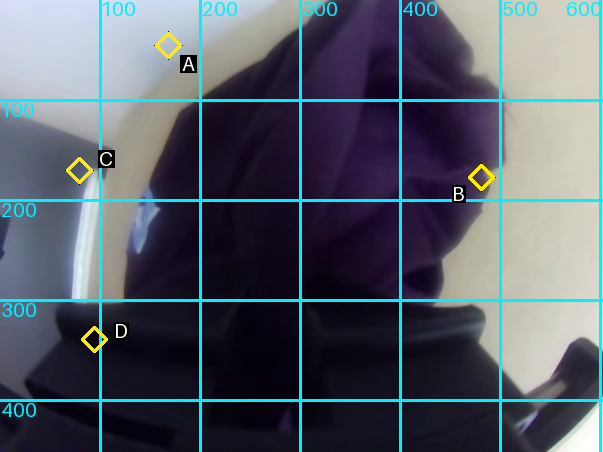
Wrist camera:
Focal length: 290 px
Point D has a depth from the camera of 0.037 m.
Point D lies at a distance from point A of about 0.673 m.
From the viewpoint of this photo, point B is 0.123 m away.
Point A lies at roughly 0.495 m from the camera.
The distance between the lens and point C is 1.182 m.
